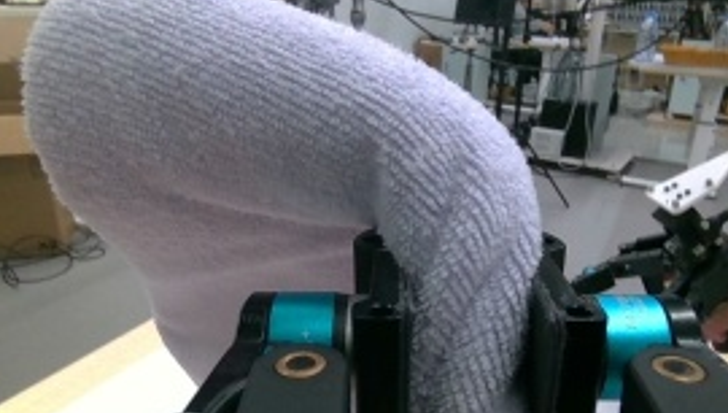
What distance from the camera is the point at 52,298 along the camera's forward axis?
1.94m

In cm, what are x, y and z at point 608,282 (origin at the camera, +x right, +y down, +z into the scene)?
(22.4, 6.9, 52.0)

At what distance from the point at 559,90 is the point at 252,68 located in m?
3.64

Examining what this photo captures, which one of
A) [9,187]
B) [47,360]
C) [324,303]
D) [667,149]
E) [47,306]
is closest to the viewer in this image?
[324,303]

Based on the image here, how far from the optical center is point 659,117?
4.29 meters

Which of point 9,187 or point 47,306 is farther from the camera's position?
point 9,187

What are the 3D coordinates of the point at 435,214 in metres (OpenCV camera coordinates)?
(0.011, 0.001, 0.088)

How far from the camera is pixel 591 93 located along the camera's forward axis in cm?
344.2

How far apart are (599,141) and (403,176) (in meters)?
3.86

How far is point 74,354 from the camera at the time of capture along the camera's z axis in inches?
64.61

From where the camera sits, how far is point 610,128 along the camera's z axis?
4.26 meters

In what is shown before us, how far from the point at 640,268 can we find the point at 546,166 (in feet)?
9.98

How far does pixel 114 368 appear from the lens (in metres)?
0.52

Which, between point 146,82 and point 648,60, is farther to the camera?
point 648,60

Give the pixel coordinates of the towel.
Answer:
(270, 176)

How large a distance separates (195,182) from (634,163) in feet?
12.85

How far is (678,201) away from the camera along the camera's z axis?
45.3 cm

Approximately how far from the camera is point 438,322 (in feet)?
0.28
